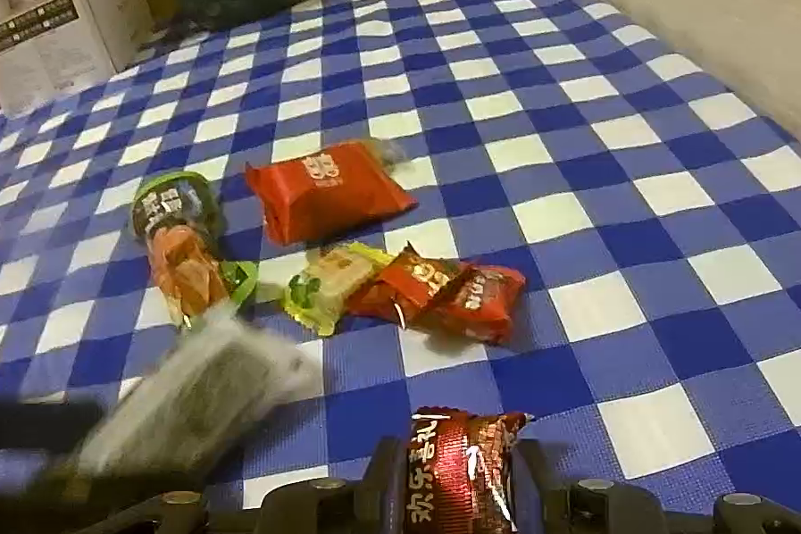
To put the dark red candy wrapper located at (457, 517) at the red bag located at (333, 190), which way in the frame must it move? Answer with up or down. -> Up.
left or right: which way does the red bag located at (333, 190) go to reach the dark red candy wrapper located at (457, 517)? -> Right.
The dark red candy wrapper located at (457, 517) doesn't move, so does the red bag located at (333, 190) have to travel farther from the camera or closer to the camera to get to it? -> Closer.
